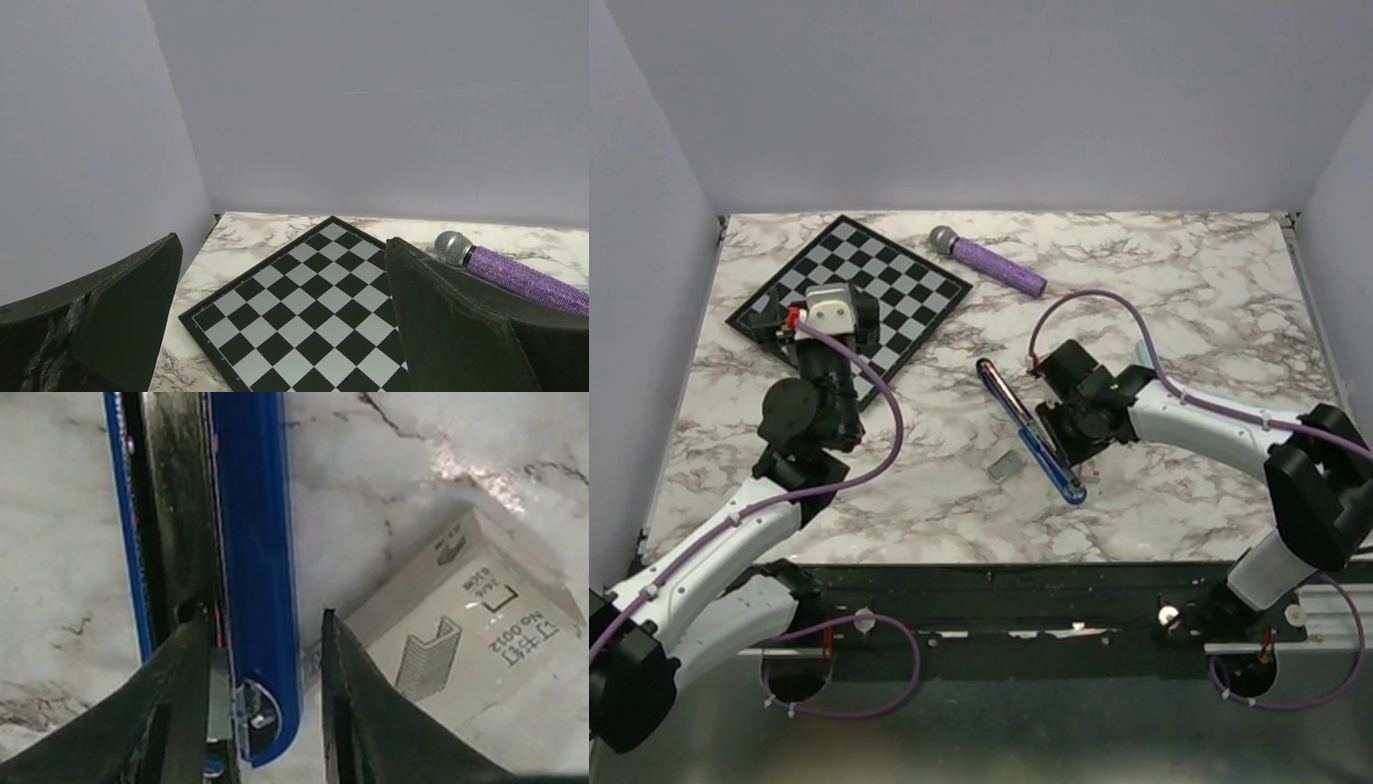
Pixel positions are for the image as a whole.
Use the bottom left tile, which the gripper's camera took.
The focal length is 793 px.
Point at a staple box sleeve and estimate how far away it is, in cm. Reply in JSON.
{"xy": [465, 624], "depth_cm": 16.2}
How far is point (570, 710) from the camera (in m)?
0.193
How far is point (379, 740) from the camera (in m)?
0.089
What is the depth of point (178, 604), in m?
0.156
